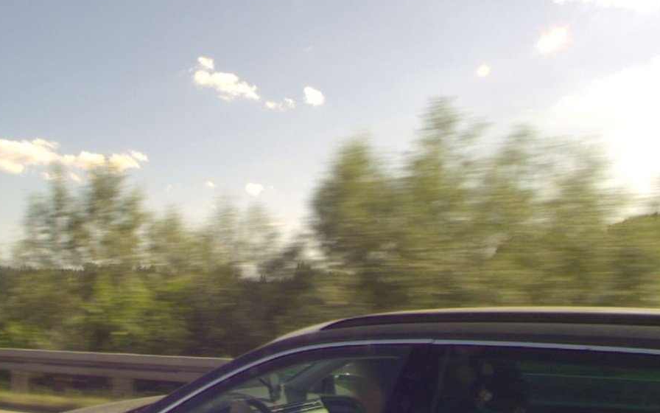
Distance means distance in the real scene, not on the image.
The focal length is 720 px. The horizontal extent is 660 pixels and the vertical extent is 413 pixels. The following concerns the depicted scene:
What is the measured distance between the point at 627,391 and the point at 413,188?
1151 centimetres

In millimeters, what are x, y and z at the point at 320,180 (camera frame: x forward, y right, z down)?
(15761, -252, -518)

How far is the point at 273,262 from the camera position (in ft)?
53.0

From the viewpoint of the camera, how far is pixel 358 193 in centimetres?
1329

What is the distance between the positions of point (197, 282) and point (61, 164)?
442cm

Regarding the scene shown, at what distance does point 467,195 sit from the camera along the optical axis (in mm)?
13334

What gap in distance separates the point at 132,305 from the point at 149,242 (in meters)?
5.43

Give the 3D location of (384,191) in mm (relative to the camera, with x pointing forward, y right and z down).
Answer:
(15558, 1091, -283)

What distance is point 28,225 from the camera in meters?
15.9

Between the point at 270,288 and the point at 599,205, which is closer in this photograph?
the point at 599,205

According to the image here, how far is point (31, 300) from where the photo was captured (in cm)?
1729

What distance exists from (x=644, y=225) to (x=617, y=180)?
5.98 feet

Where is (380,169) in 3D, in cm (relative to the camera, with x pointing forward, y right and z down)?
(1547, 99, -71)

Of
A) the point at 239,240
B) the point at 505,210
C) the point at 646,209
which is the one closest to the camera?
the point at 646,209

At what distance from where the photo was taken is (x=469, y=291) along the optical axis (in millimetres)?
11269

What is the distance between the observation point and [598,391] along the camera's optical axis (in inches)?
89.5

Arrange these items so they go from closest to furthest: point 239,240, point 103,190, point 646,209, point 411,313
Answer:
point 411,313 < point 646,209 < point 239,240 < point 103,190

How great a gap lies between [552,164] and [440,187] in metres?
2.24

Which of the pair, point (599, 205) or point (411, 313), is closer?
point (411, 313)

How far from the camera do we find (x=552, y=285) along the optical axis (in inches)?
479

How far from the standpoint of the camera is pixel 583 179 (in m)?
14.5

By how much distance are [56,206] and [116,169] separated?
1.71 metres

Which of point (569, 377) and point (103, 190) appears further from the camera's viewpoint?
point (103, 190)
